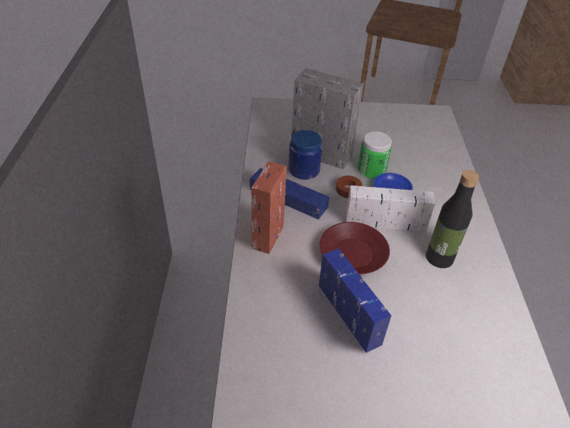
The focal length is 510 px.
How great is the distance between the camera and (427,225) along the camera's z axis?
114.6 centimetres

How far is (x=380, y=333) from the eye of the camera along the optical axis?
90.5cm

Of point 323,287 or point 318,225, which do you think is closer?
point 323,287

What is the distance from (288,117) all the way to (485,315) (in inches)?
30.22

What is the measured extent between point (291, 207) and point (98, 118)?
1.599ft

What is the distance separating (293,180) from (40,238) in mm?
592

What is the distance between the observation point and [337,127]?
1.233m

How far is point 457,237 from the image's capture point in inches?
40.11

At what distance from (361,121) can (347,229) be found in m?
0.452

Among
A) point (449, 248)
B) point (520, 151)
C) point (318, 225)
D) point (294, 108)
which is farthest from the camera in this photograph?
point (520, 151)

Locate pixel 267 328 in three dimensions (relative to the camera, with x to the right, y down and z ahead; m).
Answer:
(-0.033, 0.215, 0.963)

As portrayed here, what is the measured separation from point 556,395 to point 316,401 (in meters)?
0.416

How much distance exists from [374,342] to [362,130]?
69.7 centimetres

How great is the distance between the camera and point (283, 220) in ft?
3.734

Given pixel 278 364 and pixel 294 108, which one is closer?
pixel 278 364

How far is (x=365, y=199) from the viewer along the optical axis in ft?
3.625

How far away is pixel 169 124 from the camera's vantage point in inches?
105.92

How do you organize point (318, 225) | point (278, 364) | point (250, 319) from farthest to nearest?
point (318, 225) → point (250, 319) → point (278, 364)

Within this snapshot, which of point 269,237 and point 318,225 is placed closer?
point 269,237

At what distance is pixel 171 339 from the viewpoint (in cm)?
177.8

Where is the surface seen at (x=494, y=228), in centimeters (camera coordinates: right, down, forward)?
(47.9, 3.3, 117.5)

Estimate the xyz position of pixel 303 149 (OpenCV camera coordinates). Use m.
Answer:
(0.043, -0.152, 1.207)

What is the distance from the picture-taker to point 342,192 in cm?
122.5
